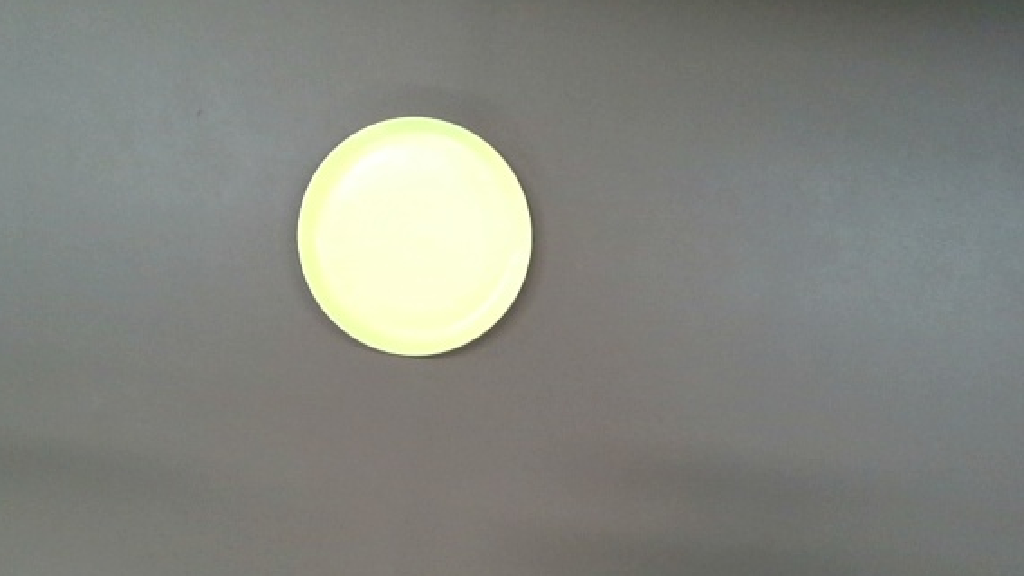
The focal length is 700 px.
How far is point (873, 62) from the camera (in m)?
0.538
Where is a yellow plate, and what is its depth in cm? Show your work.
Position in the image: (414, 233)
Opposite edges: (414, 118), (414, 356)
Apparent size = 356 − 118 = 238 px
Real size ≈ 18.9 cm
Distance = focal length × real size / apparent size = 700 × 18.9 / 238 = 55.6 cm
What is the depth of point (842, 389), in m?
0.579
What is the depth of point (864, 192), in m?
0.553
